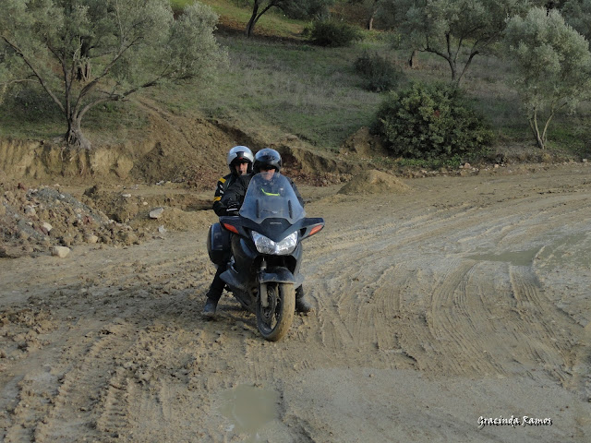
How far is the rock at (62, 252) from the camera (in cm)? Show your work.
Edge pixels: (51, 249), (70, 251)
Actual span ≈ 30.4 cm
Span in pixels = √((70 - 51)² + (251 - 249)²) = 19 px
Focal length ≈ 660 px
Depth = focal length · actual span / span in pixels = 660 · 30.4 / 19 = 1056.0 cm
